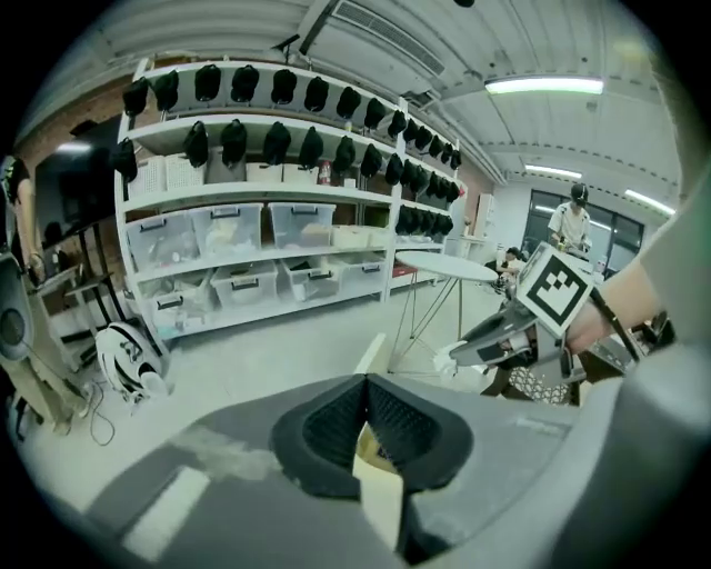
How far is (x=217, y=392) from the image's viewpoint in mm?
663

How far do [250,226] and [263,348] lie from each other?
80.2cm

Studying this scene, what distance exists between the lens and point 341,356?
1.040m

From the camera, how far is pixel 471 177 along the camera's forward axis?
9.481 ft

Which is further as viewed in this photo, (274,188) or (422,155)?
(422,155)

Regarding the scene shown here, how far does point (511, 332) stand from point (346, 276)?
3.984ft

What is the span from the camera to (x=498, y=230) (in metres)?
3.793

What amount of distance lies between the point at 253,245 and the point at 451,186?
210.7cm

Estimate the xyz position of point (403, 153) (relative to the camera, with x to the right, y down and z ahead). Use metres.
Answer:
(0.377, -1.205, 1.198)

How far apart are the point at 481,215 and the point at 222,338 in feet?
16.896

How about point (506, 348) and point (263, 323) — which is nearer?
point (506, 348)

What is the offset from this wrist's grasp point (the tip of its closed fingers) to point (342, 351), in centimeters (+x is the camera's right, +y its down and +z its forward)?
(-12.7, 34.8, 96.8)

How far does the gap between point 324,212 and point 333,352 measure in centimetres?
92.7

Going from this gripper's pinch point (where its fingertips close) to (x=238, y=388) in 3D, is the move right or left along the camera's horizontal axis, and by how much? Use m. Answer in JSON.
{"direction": "left", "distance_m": 0.681}

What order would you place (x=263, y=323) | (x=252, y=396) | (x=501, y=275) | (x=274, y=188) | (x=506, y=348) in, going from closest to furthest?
(x=506, y=348)
(x=252, y=396)
(x=274, y=188)
(x=263, y=323)
(x=501, y=275)

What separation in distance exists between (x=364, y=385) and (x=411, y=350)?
113.5 centimetres

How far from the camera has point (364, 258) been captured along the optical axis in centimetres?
157.0

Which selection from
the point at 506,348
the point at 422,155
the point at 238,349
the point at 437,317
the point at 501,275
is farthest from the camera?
the point at 501,275

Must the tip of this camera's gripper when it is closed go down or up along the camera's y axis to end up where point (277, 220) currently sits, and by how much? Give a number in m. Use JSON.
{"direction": "up", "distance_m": 0.484}

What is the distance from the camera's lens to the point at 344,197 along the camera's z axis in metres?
1.179

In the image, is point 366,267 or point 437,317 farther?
point 437,317

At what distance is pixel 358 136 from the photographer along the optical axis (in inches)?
37.17

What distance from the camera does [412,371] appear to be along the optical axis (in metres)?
0.948

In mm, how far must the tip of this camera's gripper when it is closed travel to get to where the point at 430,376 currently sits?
1016

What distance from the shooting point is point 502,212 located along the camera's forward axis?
356.0 centimetres

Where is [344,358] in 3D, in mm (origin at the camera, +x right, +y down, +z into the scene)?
(-100, 428, 1027)

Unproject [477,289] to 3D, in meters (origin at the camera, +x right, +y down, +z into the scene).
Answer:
(1.814, -0.034, 2.308)
